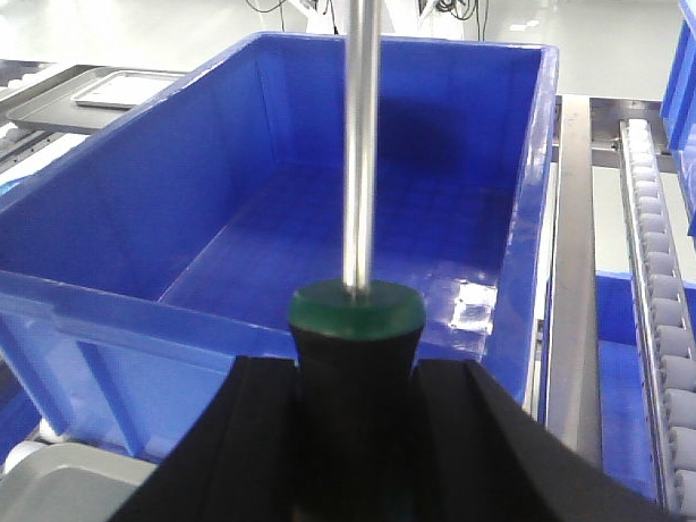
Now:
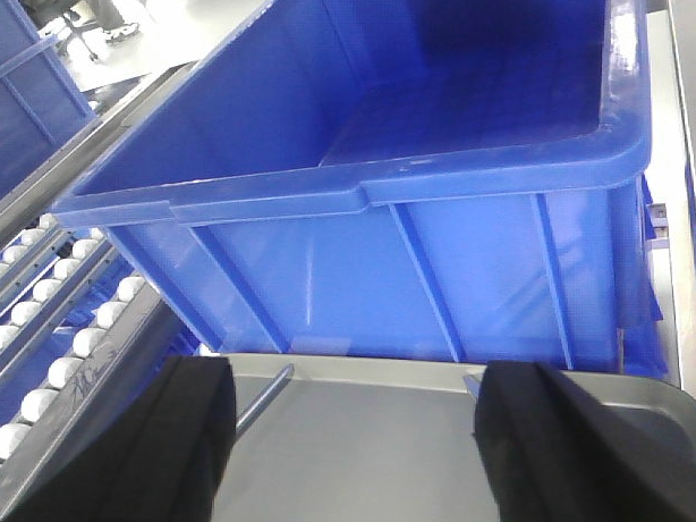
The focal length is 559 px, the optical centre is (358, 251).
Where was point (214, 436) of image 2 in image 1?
on the gripper
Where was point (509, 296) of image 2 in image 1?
hidden
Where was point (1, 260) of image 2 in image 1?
out of view
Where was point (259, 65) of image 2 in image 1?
[179, 131]
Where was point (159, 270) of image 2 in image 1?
[17, 348]
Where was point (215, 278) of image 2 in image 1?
[80, 372]
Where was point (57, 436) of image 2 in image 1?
out of view
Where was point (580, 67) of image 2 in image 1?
[476, 207]
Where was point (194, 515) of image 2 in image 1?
on the gripper
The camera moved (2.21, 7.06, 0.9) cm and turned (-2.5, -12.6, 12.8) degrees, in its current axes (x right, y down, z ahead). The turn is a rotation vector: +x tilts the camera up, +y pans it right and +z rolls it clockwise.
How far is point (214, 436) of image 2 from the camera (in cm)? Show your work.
In image 1: it moves with the camera, so can't triangulate
Depth by eye ≈ 10.0 cm
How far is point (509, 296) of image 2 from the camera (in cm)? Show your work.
In image 1: hidden, so can't triangulate
Depth by eye ≈ 29.8 cm
